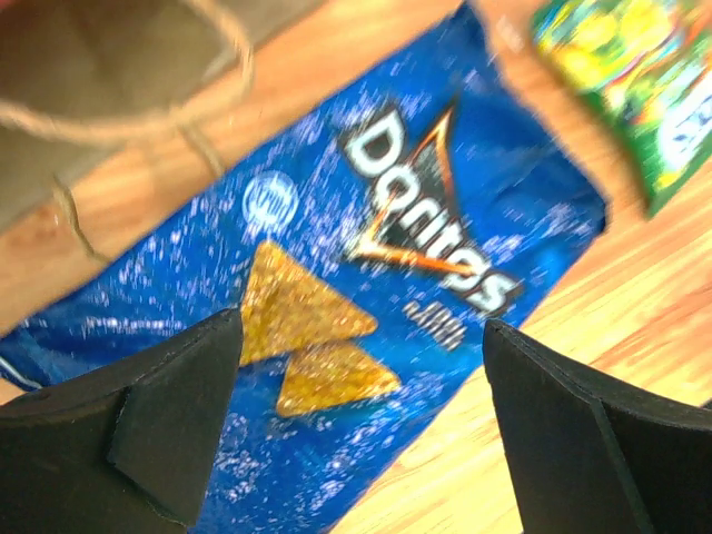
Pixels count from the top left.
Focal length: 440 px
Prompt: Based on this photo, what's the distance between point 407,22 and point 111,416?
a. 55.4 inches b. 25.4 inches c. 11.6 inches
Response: c

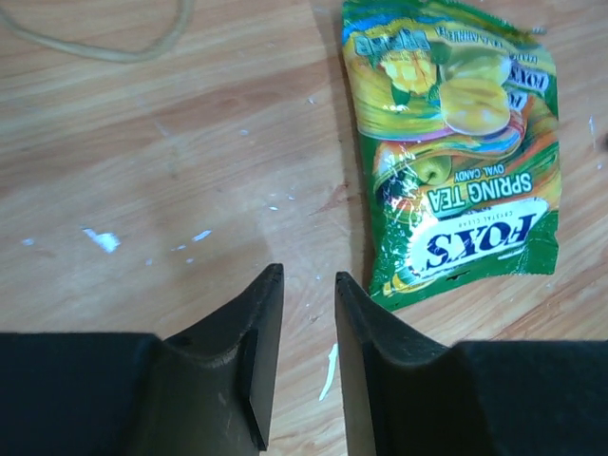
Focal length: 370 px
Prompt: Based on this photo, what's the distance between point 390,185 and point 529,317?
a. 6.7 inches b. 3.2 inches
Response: a

